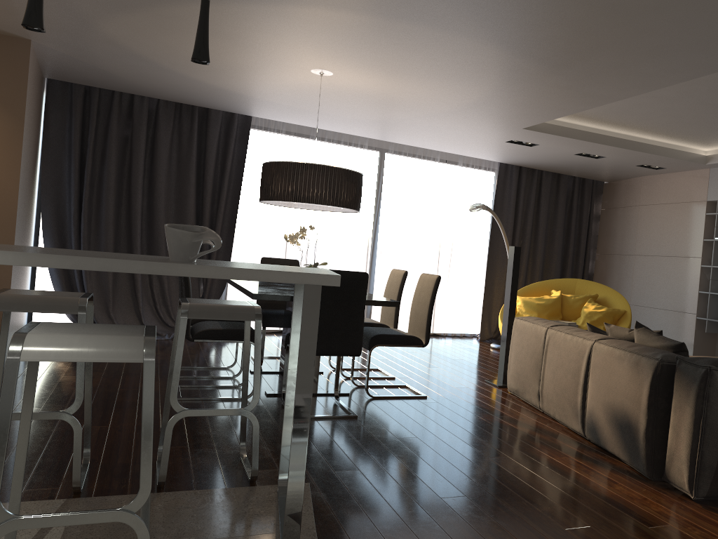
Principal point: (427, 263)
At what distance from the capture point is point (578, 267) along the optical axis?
9.49 m

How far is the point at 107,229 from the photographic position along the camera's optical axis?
6.39m

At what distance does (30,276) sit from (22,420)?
17.3 ft

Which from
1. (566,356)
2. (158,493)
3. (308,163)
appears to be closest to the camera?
(158,493)

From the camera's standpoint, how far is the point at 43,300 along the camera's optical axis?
8.14 ft

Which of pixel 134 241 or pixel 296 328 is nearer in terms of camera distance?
pixel 296 328

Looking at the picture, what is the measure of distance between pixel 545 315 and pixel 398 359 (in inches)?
73.3

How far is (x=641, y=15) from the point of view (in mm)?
3342

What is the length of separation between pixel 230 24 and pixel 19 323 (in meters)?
3.64

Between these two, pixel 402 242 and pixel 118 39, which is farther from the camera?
pixel 402 242

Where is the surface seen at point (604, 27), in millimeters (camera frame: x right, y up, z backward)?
(1022, 1354, -3538)

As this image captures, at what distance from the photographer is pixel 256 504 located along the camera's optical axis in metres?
2.58

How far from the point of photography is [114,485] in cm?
265

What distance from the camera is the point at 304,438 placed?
219 centimetres

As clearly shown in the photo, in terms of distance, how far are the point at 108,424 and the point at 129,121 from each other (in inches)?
164

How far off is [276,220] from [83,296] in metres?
5.02

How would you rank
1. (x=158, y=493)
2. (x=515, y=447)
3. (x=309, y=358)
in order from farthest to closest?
(x=515, y=447) > (x=158, y=493) > (x=309, y=358)

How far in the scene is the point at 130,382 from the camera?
14.8 ft

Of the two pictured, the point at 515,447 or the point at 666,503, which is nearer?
the point at 666,503

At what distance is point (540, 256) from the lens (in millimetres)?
9081

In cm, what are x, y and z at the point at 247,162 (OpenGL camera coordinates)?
(-213, 120, -735)

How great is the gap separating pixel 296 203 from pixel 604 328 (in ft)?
12.9

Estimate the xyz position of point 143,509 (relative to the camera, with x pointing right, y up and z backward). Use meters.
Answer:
(-0.94, -0.81, -2.04)
